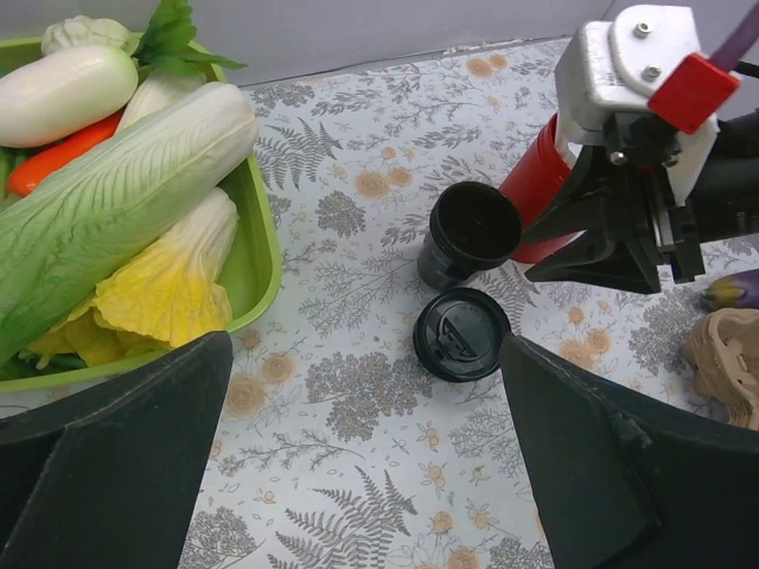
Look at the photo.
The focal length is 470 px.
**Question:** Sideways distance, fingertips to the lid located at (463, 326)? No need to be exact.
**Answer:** Right: 9 centimetres.

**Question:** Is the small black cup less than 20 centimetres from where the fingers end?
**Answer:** Nope.

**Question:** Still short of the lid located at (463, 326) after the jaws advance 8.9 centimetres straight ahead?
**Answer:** Yep.

